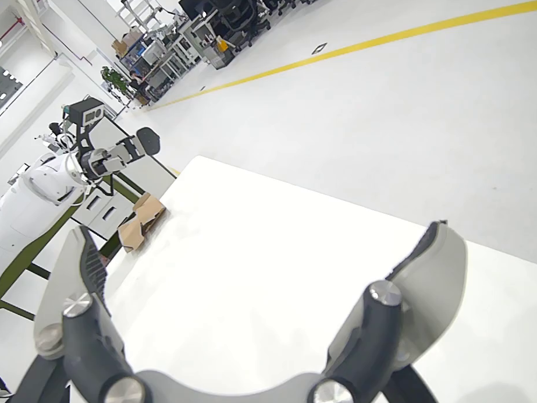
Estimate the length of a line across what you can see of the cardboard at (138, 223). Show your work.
Actual span ≈ 15.3 cm
Opposite edges: (123, 246), (156, 198)
Apparent span = √((156 − 123)² + (246 − 198)²) = 58 px
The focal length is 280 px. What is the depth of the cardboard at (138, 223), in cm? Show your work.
Depth = focal length × actual span / apparent span = 280 × 15.3 / 58 = 73.9 cm
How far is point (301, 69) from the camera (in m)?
2.292
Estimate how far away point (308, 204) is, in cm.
39.7
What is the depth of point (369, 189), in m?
1.142
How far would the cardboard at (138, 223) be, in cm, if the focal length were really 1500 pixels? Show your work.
Depth = focal length × actual span / apparent span = 1500 × 15.3 / 58 = 395.7 cm
